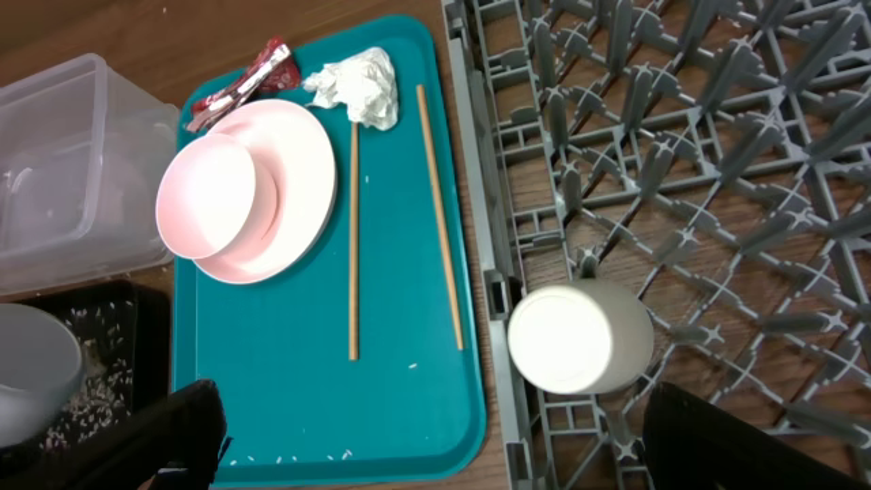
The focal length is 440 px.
How far above or below the gripper's pointing line is the white tissue in the wrist camera image? Give it in mm. A rough figure will do. Count up as positive.
Answer: +38
Shift needed to aim at the dish rack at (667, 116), excluding any forward motion? Give it in mm. A rough figure will do. Count right and up as positive.
Answer: [+172, +22]
Quick one: depth of the dish rack? Give it in mm. A rough figure will do.
Answer: 323
The small plate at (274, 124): left or right of the hand?
Answer: left
Do we move right or left to line up with the white tissue?
Answer: left
You're trying to reach the white cup at (579, 325). Move left or right?
Answer: right
How far ahead of your fingertips is the white cup at (579, 325), counting only the way the gripper faces? Give it in mm. A rough figure will do.
Answer: 119
